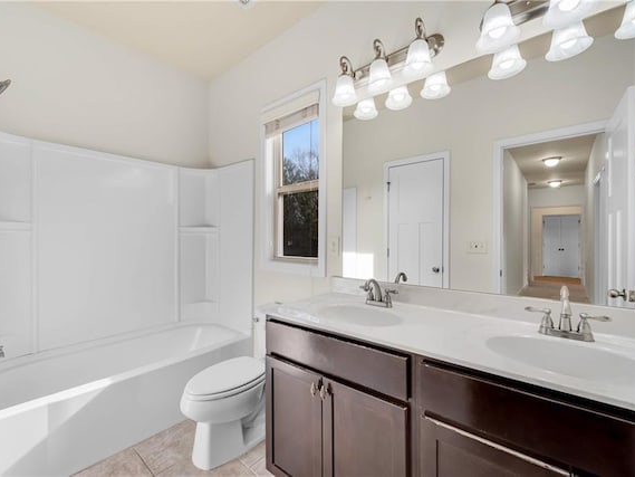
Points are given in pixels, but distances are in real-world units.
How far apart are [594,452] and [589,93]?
3.78 feet

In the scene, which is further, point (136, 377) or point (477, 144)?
point (136, 377)

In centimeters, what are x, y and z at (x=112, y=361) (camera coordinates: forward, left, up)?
(224, 148, -89)

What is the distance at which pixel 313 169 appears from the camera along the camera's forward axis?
2014 mm

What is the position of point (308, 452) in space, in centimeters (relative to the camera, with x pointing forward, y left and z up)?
(126, 3, -89)

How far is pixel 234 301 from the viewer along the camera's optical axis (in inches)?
101

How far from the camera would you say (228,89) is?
2677 millimetres

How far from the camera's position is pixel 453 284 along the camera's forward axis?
4.58ft

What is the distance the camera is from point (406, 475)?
3.17 feet

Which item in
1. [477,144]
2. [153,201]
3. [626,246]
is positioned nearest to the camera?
[626,246]

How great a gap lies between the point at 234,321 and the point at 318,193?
53.5 inches

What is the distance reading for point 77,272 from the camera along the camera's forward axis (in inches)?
86.0

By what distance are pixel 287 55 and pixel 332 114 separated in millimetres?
662

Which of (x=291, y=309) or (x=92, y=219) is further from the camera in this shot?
(x=92, y=219)

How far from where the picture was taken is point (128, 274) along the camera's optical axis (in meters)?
2.43

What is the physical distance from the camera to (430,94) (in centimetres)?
147

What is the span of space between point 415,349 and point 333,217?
106 cm

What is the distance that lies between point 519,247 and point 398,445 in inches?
35.8

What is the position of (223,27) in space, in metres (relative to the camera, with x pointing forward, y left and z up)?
(2.10, 0.64, 1.45)

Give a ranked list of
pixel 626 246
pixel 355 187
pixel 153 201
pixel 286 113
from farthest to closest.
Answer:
pixel 153 201 → pixel 286 113 → pixel 355 187 → pixel 626 246

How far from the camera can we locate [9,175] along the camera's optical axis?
1.94 m

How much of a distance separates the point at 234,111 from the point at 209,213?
3.10 feet

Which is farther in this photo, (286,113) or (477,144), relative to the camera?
(286,113)
